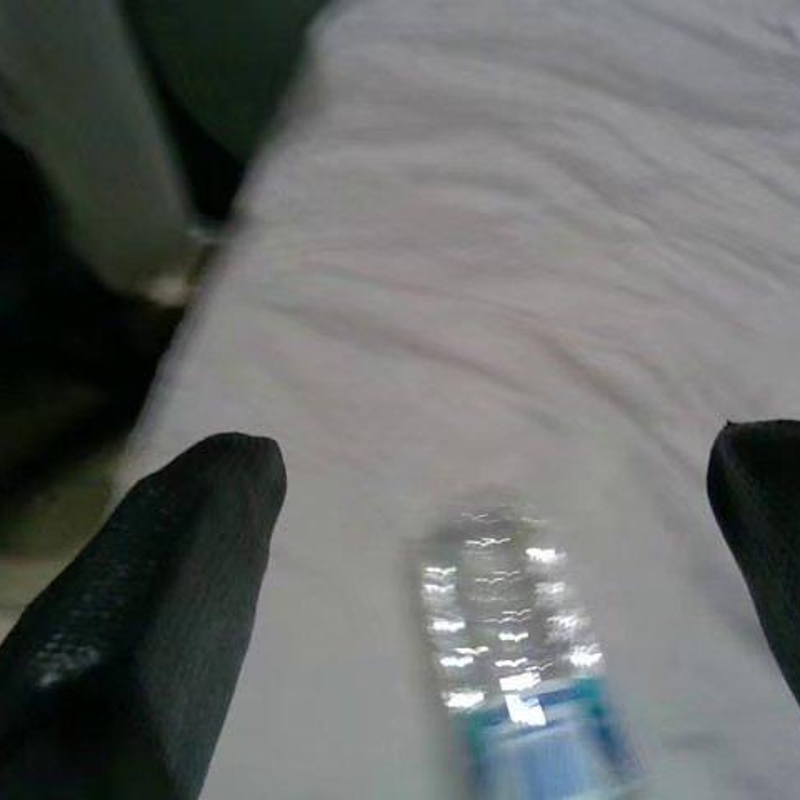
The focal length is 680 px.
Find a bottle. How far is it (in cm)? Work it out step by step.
Pixel: (524, 669)
Edges: (436, 686), (594, 641)
Apparent size = sqrt((594 - 436)^2 + (686 - 641)^2) = 164 px
Actual size: about 6.2 cm
Distance from the camera = focal length * actual size / apparent size = 680 * 6.2 / 164 = 25.7 cm
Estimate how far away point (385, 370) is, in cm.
34.8
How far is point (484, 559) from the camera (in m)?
0.28
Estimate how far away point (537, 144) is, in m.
0.46
